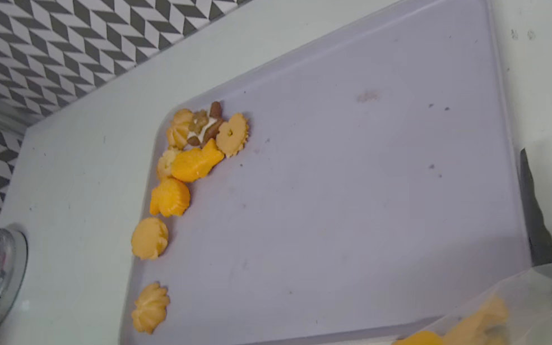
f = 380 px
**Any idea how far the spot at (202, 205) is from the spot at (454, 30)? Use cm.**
27.3 centimetres

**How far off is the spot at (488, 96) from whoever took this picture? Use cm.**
25.8 centimetres

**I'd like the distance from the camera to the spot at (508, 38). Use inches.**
10.7 inches

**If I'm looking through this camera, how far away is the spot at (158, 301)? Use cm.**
37.1 centimetres

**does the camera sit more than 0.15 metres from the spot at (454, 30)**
yes

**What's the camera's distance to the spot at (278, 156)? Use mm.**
360 millimetres

